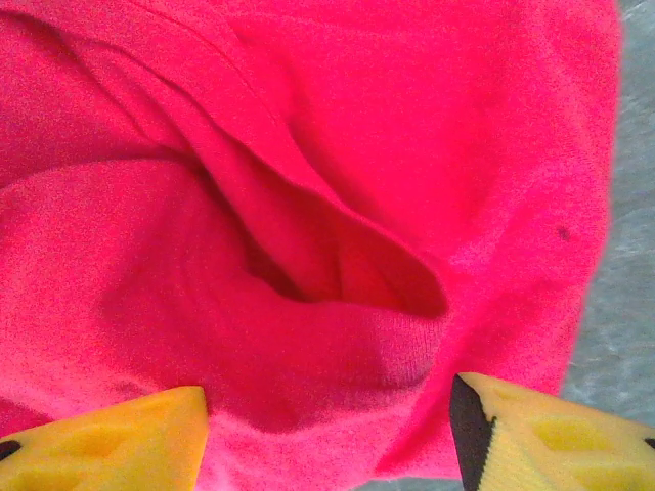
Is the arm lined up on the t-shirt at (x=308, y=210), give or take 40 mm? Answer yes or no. yes
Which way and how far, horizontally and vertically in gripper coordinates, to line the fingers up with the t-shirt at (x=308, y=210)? 0.7 cm left / 2.4 cm up.
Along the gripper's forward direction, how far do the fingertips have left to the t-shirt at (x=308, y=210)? 5.7 cm forward.
